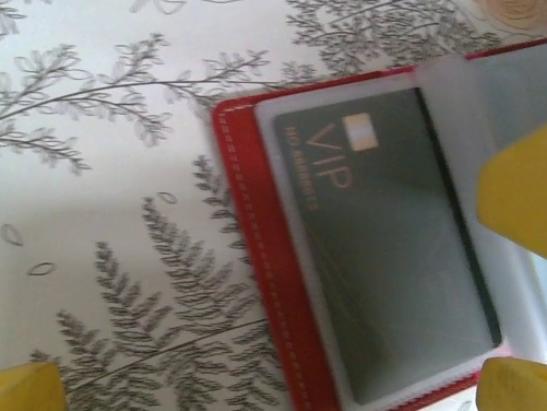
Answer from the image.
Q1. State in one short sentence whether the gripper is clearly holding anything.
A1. The gripper isn't clearly holding anything, though one of its fingertips overlaps the card holder in view.

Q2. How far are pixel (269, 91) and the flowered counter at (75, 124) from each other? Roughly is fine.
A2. 6 cm

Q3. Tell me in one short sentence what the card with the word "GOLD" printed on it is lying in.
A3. The card says "VIP", not "GOLD", and it is in a clear sleeve of a card holder.

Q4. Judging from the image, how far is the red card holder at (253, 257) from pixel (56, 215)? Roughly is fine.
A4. 6 cm

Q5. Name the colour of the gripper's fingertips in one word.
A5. Yellow

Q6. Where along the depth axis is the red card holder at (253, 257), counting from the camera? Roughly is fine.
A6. 12 cm

